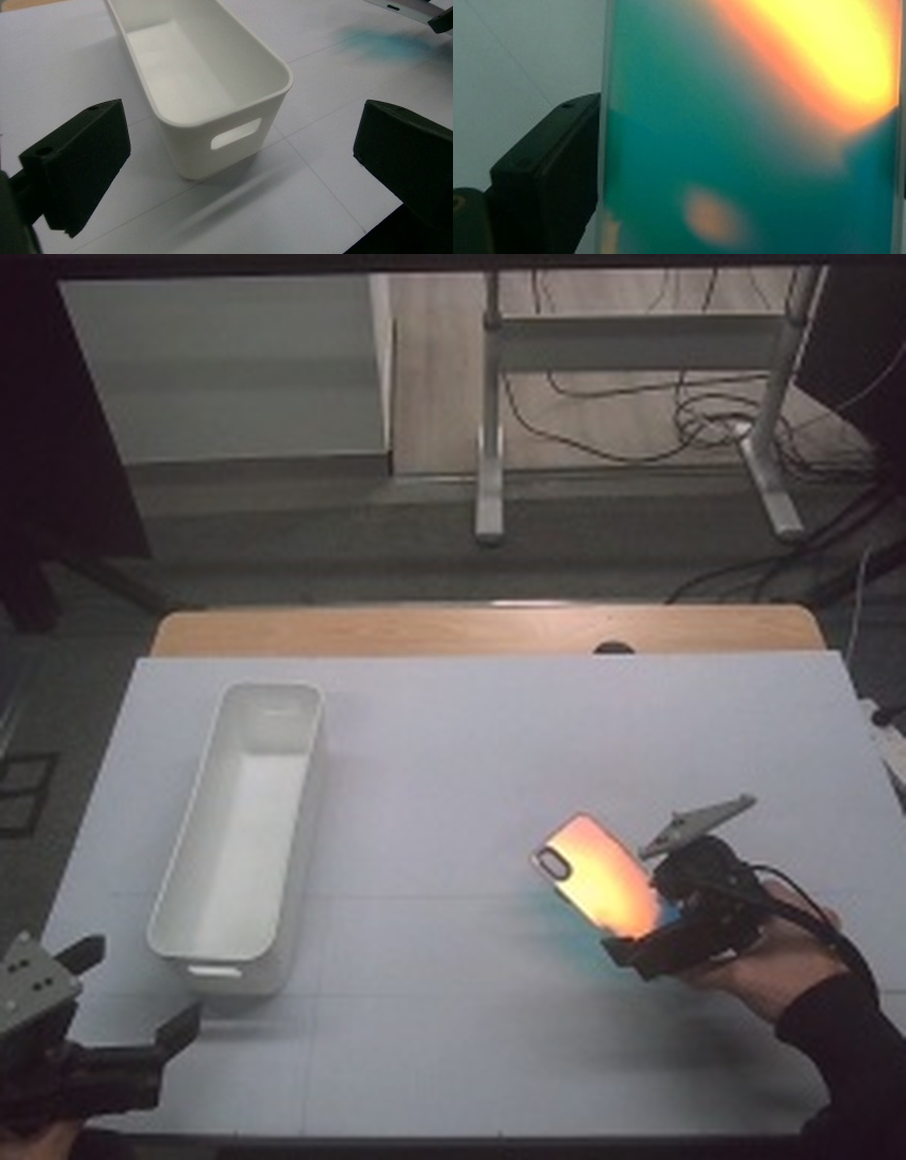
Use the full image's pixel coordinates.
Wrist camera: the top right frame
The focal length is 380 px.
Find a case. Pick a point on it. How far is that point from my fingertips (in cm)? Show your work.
Where the fingertips would meet: pixel (743, 119), depth: about 11.2 cm
Case: pixel (755, 89), depth: about 7.8 cm
Ahead = object depth - fingertip depth = 7.8 - 11.2 = -3.4 cm
Right of the fingertips: about 0.0 cm
Down from the fingertips: about -0.8 cm
Straight-line distance = sqrt(ahead^2 + right^2 + down^2) = sqrt((-3.4)^2 + 0.0^2 + (-0.8)^2) = 3.5 cm
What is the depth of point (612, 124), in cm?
7.9
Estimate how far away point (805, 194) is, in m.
0.078
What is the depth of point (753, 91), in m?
0.078
